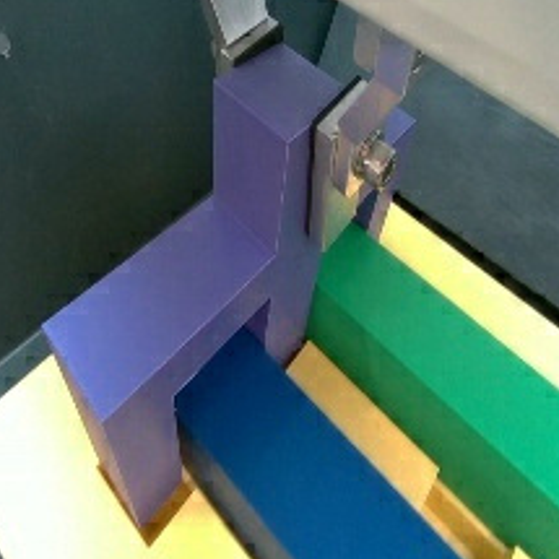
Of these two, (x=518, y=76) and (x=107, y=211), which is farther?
(x=107, y=211)

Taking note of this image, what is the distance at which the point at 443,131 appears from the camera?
319 millimetres

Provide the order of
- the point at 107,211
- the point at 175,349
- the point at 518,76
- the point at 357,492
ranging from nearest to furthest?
the point at 518,76 → the point at 175,349 → the point at 357,492 → the point at 107,211

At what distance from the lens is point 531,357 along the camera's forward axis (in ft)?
0.672

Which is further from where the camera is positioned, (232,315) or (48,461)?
(48,461)

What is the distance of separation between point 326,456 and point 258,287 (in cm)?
5.0

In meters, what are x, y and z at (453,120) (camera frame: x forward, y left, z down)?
(0.316, -0.135, -0.093)

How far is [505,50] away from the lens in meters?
0.067

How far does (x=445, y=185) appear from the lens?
0.318 m

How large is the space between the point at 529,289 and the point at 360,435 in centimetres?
20.3

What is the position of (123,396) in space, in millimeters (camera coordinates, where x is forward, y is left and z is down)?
(99, 38, 22)

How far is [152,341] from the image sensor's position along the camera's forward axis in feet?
0.351

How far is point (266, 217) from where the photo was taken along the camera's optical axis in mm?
123

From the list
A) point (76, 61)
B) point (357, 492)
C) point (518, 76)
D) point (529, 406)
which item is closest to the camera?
point (518, 76)

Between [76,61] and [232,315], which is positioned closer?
[232,315]

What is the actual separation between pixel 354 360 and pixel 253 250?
7.5 centimetres

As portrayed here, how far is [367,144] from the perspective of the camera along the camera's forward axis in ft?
0.359

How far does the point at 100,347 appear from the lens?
4.12 inches

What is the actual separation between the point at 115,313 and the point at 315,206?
6.3 centimetres

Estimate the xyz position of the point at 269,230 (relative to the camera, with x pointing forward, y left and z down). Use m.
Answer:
(0.124, 0.003, -0.011)

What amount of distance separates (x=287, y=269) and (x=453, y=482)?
0.331ft

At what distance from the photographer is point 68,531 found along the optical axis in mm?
142

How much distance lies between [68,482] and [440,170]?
0.293m
